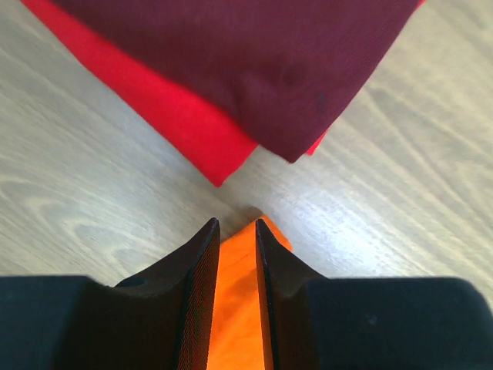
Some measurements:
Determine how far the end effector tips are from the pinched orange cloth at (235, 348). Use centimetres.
9.2 centimetres
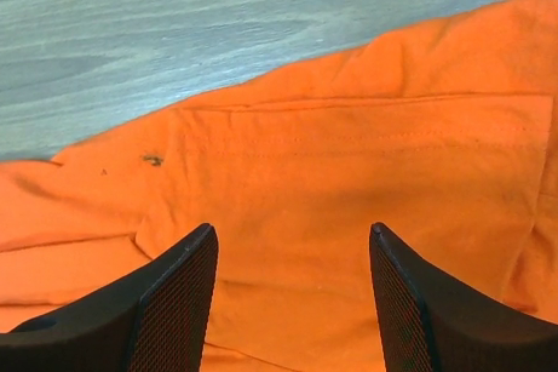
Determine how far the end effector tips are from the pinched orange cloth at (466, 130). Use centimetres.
8.4 centimetres
